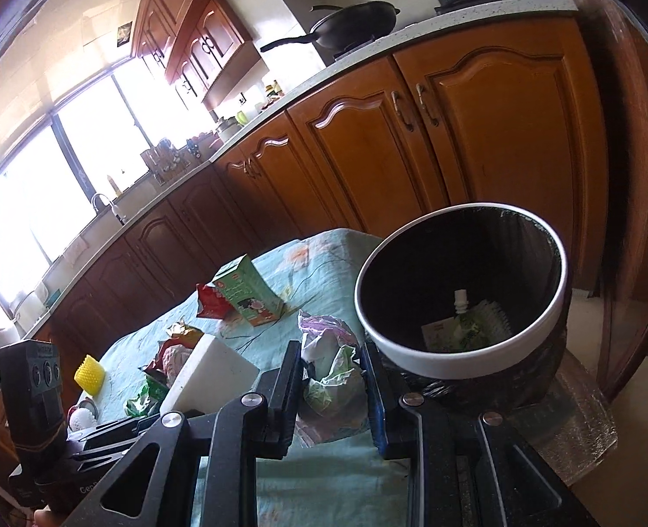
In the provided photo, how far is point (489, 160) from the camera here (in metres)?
0.526

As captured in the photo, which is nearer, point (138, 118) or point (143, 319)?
point (143, 319)

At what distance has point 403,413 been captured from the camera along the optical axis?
70 millimetres

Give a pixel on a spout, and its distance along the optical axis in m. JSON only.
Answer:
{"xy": [461, 300], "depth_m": 0.304}

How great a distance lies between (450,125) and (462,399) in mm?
606

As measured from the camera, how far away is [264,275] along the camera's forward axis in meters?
0.450

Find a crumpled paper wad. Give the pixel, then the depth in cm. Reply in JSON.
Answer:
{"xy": [330, 373], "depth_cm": 10.4}

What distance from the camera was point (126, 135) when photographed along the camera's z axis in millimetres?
1624

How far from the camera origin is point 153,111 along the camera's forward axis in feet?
5.699

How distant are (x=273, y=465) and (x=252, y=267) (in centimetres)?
22.3

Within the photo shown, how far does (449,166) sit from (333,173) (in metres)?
0.435

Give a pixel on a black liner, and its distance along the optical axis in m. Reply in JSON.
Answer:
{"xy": [476, 393], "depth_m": 0.164}

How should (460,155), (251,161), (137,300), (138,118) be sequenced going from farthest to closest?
(138,118), (137,300), (251,161), (460,155)

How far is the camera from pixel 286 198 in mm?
1261

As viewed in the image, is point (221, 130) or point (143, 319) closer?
point (143, 319)

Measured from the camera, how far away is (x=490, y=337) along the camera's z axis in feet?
0.934

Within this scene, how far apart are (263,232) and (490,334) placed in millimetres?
1559

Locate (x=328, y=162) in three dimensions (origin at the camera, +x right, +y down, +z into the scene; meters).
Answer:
(0.016, -0.358, 0.907)

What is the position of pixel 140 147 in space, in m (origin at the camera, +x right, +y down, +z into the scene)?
(-1.521, -0.989, 1.708)

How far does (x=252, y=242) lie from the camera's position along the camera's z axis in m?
1.767
